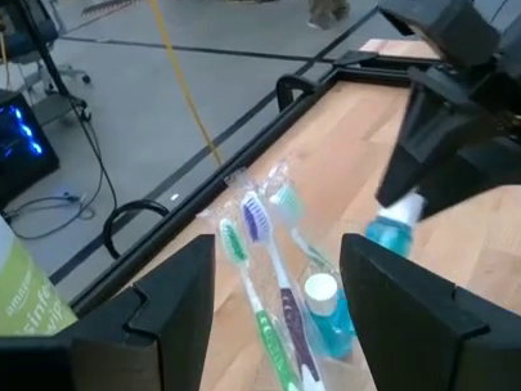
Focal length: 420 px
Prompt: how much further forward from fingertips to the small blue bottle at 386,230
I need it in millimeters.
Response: 119 mm or so.

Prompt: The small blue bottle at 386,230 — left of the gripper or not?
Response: No

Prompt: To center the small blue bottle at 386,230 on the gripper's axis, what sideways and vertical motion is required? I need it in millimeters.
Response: It's 76 mm right and 57 mm down in the gripper's frame.

